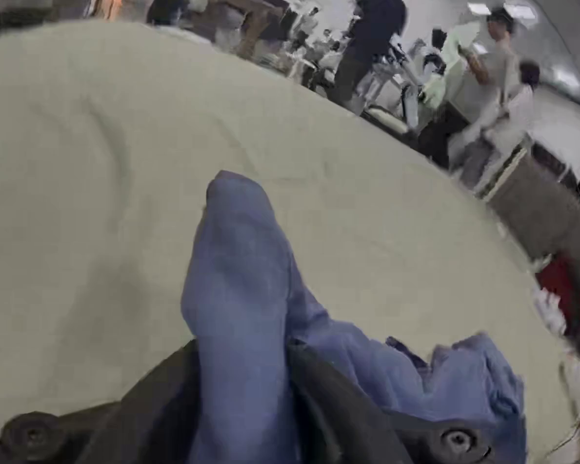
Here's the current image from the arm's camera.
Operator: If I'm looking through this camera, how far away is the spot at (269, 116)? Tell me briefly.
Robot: Close to 53 cm.
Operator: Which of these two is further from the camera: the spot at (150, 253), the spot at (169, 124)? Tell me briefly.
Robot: the spot at (169, 124)
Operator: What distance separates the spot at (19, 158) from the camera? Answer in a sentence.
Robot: It's roughly 17 cm from the lens.
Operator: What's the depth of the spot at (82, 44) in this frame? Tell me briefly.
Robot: 43 cm, roughly.
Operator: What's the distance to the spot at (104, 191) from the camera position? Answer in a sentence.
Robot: Its depth is about 21 cm.
